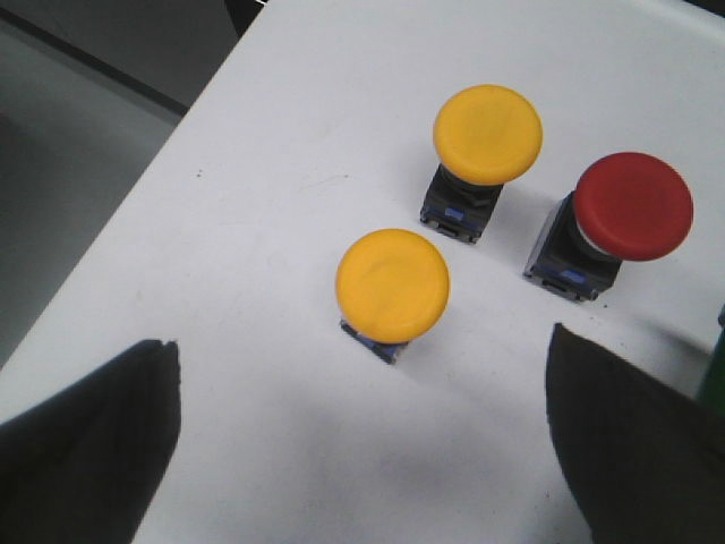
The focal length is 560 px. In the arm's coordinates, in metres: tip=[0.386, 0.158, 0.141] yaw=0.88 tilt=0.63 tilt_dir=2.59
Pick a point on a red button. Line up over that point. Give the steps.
Red button: at (632, 203)
Where the gripper would land: (381, 404)
Offset right in the image ≈ 0.085 m
Offset up in the image ≈ 0.067 m
Image right, in the arm's axes = (cos(yaw), sin(yaw)) = (cos(0.88), sin(0.88)) = (0.637, 0.771)
Image up, in the arm's axes = (-sin(yaw), cos(yaw)) = (-0.771, 0.637)
Move = offset right × image right + offset up × image up = 0.085 × (0.637, 0.771) + 0.067 × (-0.771, 0.637) = (0.002, 0.108) m
Goal = tip + move = (0.386, 0.158) + (0.002, 0.108) = (0.388, 0.266) m
Length of the move = √(0.002² + 0.108²) = 0.108 m
Lined up already (within 0.02 m)? 0.108 ≥ 0.02, so no
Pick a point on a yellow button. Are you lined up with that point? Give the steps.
Yellow button: at (393, 286)
Where the gripper would land: (381, 404)
Offset right in the image ≈ 0.006 m
Offset up in the image ≈ 0.037 m
Image right, in the arm's axes = (cos(yaw), sin(yaw)) = (cos(0.88), sin(0.88)) = (0.637, 0.771)
Image up, in the arm's axes = (-sin(yaw), cos(yaw)) = (-0.771, 0.637)
Move = offset right × image right + offset up × image up = 0.006 × (0.637, 0.771) + 0.037 × (-0.771, 0.637) = (-0.025, 0.028) m
Goal = tip + move = (0.386, 0.158) + (-0.025, 0.028) = (0.361, 0.186) m
Length of the move = √((-0.025)² + 0.028²) = 0.038 m
Lined up (within 0.02 m)? 0.038 ≥ 0.02, so no
